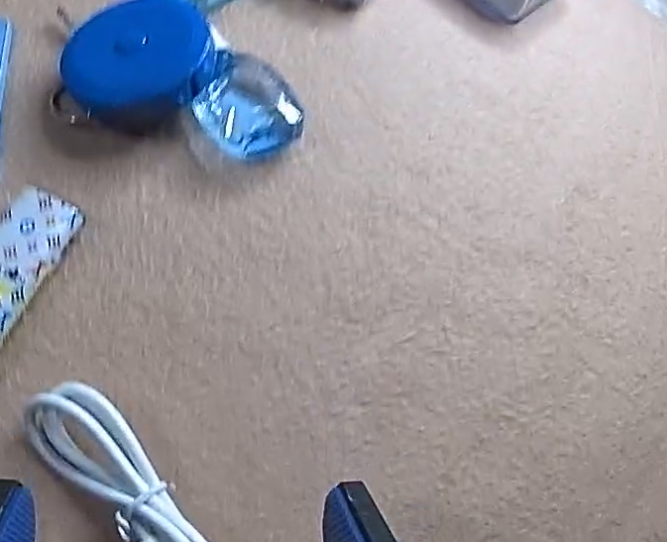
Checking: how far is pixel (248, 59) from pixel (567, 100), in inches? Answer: I'd say 5.4 inches.
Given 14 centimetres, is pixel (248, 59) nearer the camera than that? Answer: No
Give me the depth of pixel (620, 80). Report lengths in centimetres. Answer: It's roughly 26.2 centimetres from the lens.
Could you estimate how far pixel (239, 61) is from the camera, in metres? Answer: It's about 0.194 metres away.
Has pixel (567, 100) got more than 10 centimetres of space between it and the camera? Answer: Yes
